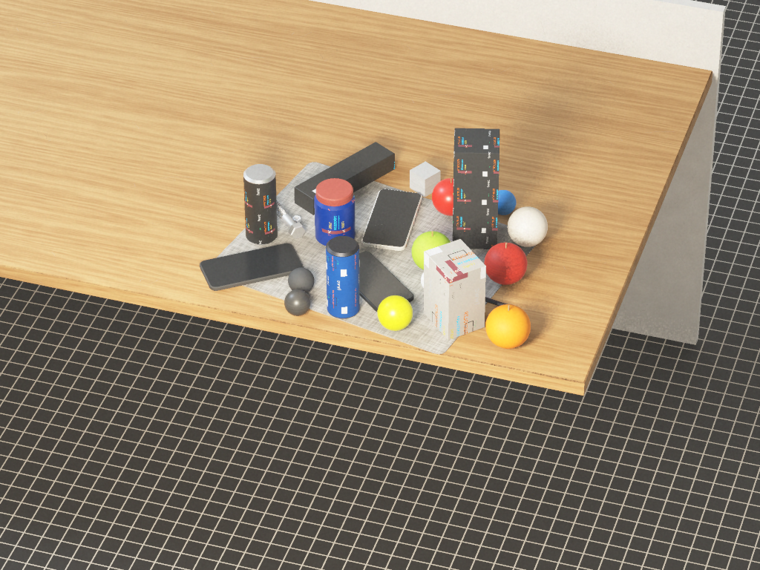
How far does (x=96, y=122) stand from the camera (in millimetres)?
5209

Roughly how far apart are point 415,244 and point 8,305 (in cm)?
125.7

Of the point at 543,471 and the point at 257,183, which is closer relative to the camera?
the point at 257,183

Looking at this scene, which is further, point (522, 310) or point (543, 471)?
point (543, 471)

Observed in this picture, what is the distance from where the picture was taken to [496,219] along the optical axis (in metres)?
4.880

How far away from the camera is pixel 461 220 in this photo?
4885 mm

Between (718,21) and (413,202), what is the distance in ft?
2.245

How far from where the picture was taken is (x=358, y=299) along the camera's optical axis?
4772 mm

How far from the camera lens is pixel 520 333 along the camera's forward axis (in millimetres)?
4685

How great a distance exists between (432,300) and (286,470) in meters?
0.812

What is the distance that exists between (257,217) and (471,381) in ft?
2.921

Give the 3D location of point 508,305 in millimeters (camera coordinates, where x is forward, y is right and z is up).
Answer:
(4687, 203, -32)

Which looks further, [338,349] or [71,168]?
[338,349]

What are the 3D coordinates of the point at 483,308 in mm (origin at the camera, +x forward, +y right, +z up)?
(4734, 165, -37)

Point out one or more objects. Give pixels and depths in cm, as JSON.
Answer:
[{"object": "ball", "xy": [527, 226], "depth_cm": 488.0}, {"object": "bolt", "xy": [290, 223], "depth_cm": 494.6}]

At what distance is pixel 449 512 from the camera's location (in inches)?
210.90

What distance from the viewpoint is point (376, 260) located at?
16.023 ft

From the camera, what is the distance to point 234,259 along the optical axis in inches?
192.44
